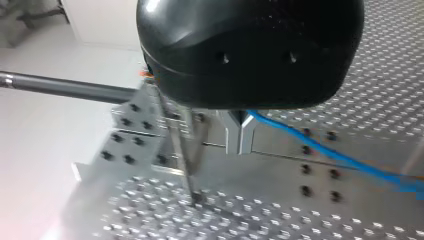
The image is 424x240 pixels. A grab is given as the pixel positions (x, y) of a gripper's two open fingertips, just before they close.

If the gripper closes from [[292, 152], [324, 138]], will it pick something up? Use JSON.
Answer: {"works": true}

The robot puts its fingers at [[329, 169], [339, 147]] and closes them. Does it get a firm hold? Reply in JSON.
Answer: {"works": true}

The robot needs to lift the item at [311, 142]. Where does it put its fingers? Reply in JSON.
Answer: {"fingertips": [[330, 166], [338, 149]]}

